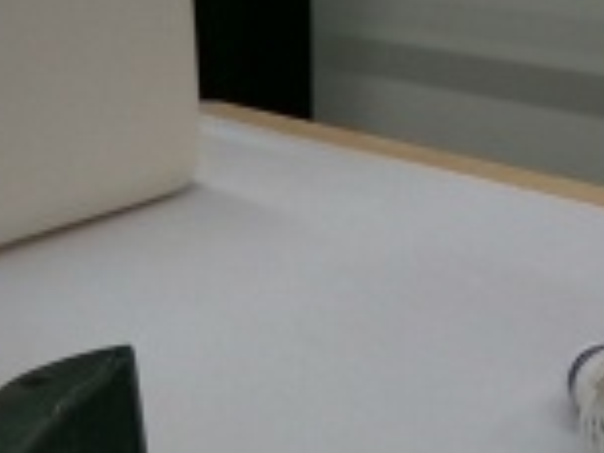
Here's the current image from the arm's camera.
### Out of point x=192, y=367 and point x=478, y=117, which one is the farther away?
Point x=478, y=117.

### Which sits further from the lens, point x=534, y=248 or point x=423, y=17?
Point x=423, y=17.

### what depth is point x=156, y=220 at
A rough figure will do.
Approximately 19 inches.

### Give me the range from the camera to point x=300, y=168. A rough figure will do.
Approximately 22 inches.

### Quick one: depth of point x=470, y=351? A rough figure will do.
Approximately 13 inches.

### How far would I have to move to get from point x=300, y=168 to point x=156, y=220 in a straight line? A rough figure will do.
Approximately 5 inches.

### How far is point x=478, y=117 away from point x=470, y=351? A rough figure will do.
Approximately 57 inches.

